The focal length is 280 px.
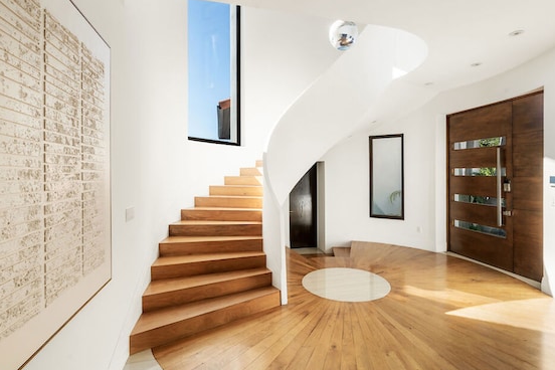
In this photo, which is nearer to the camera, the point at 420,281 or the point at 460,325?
the point at 460,325

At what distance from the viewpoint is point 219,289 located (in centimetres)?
290

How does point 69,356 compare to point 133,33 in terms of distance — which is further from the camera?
point 133,33

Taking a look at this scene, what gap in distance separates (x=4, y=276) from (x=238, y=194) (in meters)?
3.47

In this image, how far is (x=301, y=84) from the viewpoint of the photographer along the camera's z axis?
19.1 ft

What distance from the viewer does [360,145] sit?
20.6ft

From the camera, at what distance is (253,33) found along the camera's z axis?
5.56 m

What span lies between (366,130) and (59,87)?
5.78 metres

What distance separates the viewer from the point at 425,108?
522 cm

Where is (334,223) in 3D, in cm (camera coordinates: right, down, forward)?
(129, 87, 633)

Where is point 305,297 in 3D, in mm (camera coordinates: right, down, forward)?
(337, 1338, 3408)

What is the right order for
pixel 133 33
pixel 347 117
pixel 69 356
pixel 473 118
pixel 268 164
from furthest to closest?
pixel 473 118, pixel 347 117, pixel 268 164, pixel 133 33, pixel 69 356

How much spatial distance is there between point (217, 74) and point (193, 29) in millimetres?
863

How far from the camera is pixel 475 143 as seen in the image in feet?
14.4

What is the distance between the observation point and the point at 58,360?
1.26 m

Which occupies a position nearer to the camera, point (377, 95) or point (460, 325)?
point (460, 325)

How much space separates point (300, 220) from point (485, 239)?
11.9 feet

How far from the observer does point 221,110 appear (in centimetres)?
545

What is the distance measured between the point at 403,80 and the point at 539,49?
4.72ft

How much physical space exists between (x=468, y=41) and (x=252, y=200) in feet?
10.3

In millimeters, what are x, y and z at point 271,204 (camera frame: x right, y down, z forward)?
(-57, 217, 3187)

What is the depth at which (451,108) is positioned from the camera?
4762 millimetres

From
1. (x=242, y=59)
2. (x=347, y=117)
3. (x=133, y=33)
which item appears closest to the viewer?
(x=133, y=33)
